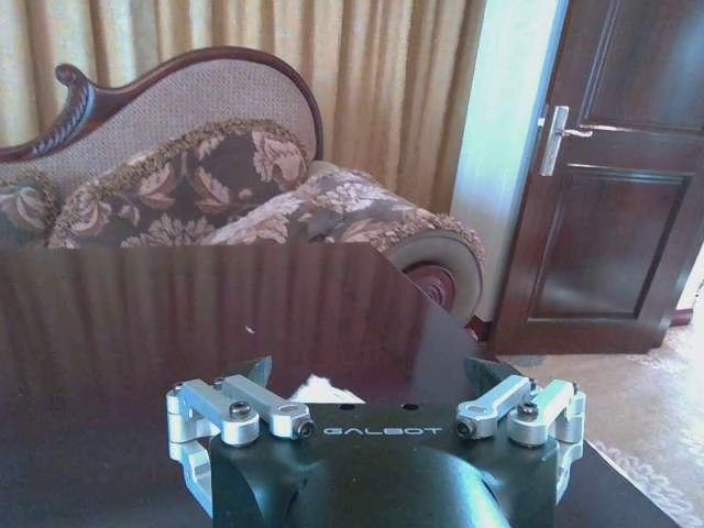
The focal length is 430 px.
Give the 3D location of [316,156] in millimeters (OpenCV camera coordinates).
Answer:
(-117, -413, 1610)

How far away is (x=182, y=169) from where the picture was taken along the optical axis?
124.4cm

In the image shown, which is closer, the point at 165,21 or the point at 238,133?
the point at 238,133

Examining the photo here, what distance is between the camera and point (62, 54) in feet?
5.535

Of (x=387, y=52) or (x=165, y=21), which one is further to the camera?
(x=387, y=52)

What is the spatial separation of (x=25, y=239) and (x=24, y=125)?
856 mm

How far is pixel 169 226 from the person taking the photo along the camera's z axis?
4.064ft

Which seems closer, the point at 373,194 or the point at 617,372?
the point at 373,194

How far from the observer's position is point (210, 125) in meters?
1.254

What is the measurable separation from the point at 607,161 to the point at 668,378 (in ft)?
3.162

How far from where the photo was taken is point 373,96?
2222 mm

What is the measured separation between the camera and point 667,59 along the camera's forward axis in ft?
4.796

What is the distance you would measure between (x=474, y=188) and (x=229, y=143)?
44.25 inches

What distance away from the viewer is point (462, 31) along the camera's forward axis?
2223 mm

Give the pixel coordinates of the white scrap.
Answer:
(320,389)

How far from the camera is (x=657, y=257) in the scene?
5.796 ft

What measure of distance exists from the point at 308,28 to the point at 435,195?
112.2 cm

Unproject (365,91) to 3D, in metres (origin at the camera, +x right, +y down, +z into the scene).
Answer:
(0.093, -0.895, 2.192)
